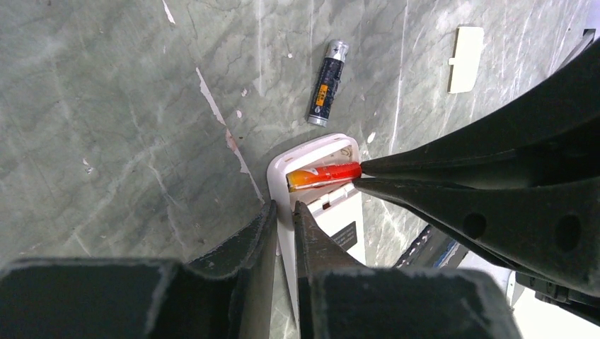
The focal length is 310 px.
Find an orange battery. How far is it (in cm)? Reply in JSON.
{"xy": [318, 176], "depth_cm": 15.3}
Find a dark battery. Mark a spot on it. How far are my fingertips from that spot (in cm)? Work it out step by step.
Where the fingertips would meet: pixel (286, 207), depth: about 14.9 cm
Dark battery: pixel (325, 88), depth: about 14.8 cm
Ahead = object depth - fingertip depth = 14.8 - 14.9 = -0.1 cm
Right of the fingertips: about 1.9 cm
Down from the fingertips: about -5.8 cm
Total distance = sqrt(ahead^2 + right^2 + down^2) = sqrt((-0.1)^2 + 1.9^2 + (-5.8)^2) = 6.1 cm
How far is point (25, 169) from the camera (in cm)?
9.1
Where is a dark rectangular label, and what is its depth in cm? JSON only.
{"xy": [344, 238], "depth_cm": 17.8}
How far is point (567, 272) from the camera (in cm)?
6.1
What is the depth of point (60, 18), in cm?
8.6
